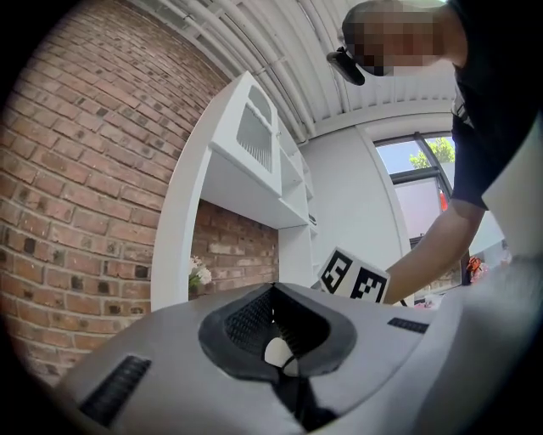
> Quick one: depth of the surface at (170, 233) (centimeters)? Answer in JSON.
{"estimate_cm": 22.6}
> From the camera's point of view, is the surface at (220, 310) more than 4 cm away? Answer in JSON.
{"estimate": true}
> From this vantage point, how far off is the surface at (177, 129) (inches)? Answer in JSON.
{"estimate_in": 18.1}
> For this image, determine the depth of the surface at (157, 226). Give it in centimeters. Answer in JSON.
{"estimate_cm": 36.6}
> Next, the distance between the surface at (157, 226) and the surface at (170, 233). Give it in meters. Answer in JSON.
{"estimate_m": 0.240}
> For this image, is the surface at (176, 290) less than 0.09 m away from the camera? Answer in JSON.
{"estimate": false}
